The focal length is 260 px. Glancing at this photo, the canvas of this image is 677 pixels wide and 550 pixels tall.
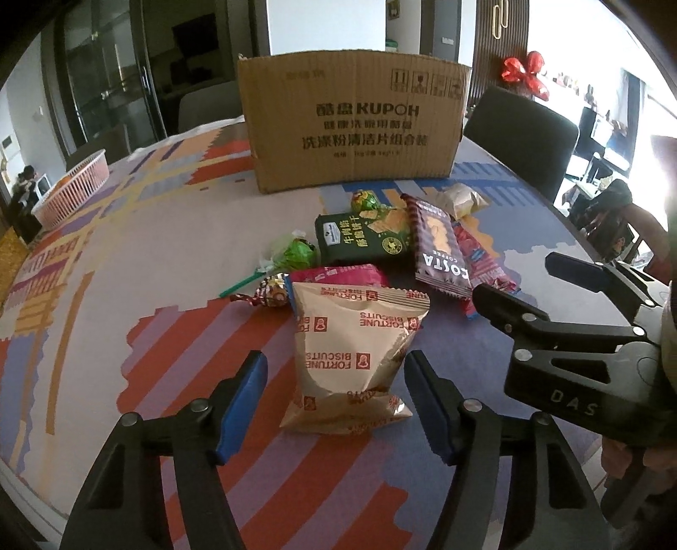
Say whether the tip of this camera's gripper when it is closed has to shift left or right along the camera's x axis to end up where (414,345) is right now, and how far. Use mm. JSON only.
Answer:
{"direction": "right", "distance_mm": 50}

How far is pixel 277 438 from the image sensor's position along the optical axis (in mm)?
122

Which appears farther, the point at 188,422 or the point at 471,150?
the point at 471,150

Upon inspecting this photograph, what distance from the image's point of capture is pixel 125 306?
0.588 ft

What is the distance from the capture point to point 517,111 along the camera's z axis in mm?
500

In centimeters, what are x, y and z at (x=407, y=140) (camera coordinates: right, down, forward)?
(7.7, -15.7, 23.9)

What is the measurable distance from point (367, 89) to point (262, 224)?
16.5 cm

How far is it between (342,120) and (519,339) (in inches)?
9.13

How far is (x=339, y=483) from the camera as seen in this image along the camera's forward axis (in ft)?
0.348

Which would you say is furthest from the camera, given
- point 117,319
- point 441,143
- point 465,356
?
point 441,143

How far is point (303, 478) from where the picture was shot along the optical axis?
10.8 centimetres

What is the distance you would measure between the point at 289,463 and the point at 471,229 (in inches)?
9.67

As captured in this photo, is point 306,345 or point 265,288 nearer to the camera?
point 306,345

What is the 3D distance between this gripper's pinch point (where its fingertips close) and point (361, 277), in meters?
0.047

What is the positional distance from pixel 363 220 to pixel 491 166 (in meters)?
0.309

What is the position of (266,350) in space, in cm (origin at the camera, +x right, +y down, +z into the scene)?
(-4.3, 3.9, 15.6)

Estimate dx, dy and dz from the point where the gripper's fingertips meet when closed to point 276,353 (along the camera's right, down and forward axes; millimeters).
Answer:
(-36, 6, 24)

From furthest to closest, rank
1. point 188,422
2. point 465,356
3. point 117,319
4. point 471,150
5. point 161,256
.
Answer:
point 471,150
point 161,256
point 117,319
point 465,356
point 188,422

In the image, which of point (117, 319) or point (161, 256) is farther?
point (161, 256)

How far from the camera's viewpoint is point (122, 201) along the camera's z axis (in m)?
0.314

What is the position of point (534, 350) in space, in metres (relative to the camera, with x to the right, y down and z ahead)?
(0.077, 0.024, 0.076)

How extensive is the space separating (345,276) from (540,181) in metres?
0.721

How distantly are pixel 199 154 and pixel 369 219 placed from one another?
0.400m

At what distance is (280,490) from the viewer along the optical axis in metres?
0.103

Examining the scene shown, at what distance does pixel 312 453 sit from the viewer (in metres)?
0.117

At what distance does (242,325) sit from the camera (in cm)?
16.8

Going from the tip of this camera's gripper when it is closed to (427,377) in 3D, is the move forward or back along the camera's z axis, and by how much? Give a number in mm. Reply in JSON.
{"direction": "back", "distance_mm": 40}
